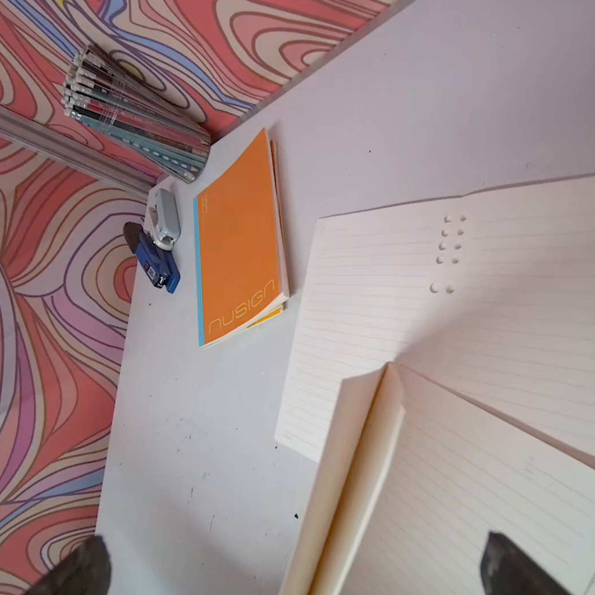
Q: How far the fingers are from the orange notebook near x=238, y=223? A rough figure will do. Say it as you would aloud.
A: Forty-two centimetres.
